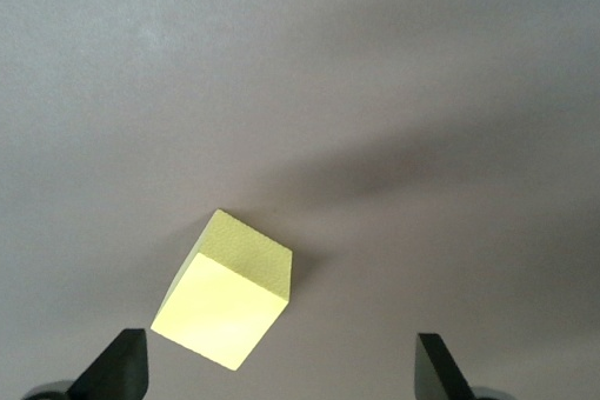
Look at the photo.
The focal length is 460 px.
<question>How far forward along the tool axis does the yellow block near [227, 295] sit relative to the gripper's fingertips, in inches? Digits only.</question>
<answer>3.9</answer>
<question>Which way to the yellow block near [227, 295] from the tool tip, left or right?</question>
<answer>left</answer>
